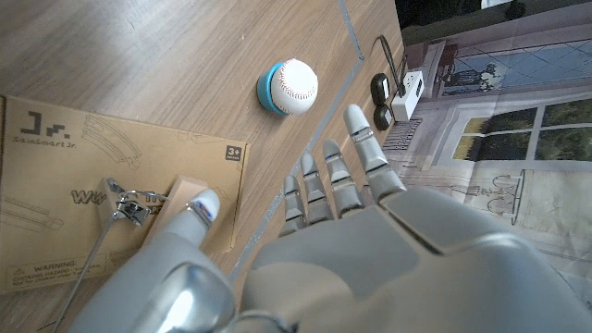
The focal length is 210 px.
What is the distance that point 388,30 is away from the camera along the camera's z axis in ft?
1.848

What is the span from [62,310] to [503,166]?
0.733 m

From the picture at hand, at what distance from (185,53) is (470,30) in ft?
2.867

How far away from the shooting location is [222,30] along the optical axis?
28.3 centimetres

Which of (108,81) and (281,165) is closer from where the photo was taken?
(108,81)

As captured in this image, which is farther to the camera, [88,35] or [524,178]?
[524,178]

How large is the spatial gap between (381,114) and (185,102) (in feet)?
1.692

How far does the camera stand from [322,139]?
18.41 inches

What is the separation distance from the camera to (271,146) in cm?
37.6

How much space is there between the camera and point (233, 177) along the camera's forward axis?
26.8cm

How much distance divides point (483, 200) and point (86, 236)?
0.604m

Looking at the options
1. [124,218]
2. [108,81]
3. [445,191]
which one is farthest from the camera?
[445,191]

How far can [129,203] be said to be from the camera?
18.7 cm

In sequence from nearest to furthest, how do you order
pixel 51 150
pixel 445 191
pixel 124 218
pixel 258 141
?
pixel 51 150, pixel 124 218, pixel 258 141, pixel 445 191

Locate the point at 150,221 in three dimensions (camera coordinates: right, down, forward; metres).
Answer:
(-0.146, 0.048, 0.212)

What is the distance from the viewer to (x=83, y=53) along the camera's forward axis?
20.4cm

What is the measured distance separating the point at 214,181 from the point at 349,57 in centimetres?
40.8

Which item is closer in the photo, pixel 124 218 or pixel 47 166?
pixel 47 166

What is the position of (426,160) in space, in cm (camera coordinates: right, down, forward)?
(35.8, -2.6, 54.6)

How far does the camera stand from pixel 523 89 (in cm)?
52.2

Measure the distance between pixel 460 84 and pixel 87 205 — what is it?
0.881 m

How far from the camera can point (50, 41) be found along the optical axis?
18.9 cm

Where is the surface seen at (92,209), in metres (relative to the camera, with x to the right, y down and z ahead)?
(-0.175, 0.031, 0.182)
